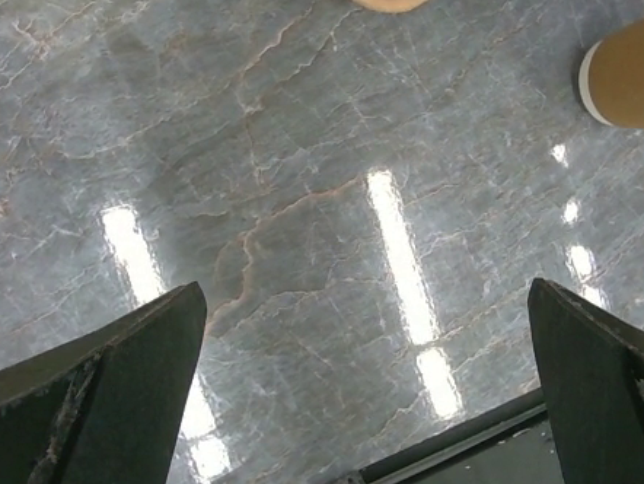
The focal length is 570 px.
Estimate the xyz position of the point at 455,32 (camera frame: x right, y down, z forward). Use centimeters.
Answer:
(8.8, -13.8, 36.5)

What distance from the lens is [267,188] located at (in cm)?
35.0

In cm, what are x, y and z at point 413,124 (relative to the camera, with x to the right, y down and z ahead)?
(5.9, -7.6, 36.5)

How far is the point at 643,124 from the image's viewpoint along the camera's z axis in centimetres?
34.2

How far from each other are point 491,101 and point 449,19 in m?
0.061

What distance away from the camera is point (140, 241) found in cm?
33.7

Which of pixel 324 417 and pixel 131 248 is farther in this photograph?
pixel 324 417

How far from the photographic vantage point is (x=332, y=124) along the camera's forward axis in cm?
35.4

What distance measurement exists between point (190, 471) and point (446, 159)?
25.2cm

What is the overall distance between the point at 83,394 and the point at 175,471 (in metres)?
0.290

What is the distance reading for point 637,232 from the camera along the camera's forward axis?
0.410 meters

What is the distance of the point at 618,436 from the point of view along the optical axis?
3.67 inches

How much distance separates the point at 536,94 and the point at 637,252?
0.145 m

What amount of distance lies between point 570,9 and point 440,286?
21.5cm

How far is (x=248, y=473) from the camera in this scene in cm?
36.4

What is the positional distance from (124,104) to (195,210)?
0.234ft

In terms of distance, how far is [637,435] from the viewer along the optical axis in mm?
86

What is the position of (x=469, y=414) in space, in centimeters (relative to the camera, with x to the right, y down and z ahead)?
(10.3, 12.0, 39.3)

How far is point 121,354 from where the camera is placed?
10.5 centimetres

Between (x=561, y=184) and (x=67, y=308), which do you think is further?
(x=561, y=184)

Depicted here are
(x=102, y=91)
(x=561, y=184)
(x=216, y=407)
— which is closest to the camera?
(x=102, y=91)

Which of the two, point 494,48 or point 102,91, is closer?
point 102,91

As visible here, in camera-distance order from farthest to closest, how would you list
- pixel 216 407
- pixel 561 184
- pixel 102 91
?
pixel 561 184
pixel 216 407
pixel 102 91
